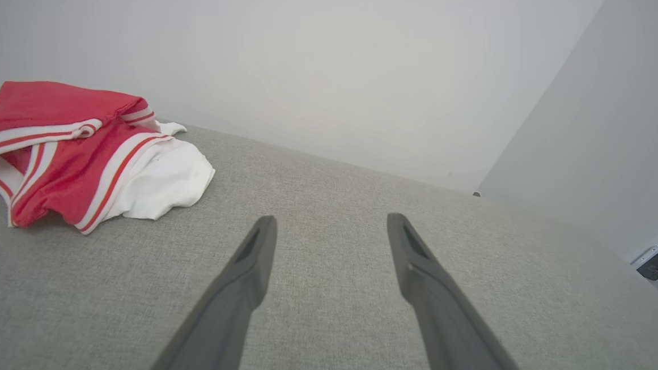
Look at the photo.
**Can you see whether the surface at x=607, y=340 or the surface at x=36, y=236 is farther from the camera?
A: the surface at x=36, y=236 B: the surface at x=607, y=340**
B

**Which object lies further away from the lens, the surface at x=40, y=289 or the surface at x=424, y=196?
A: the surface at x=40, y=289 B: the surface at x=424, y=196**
B

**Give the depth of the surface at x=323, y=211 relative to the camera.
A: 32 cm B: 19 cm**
A

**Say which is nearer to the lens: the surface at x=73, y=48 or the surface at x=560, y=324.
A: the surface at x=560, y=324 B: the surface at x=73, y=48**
A

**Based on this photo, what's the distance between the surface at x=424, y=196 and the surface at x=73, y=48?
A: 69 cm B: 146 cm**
A

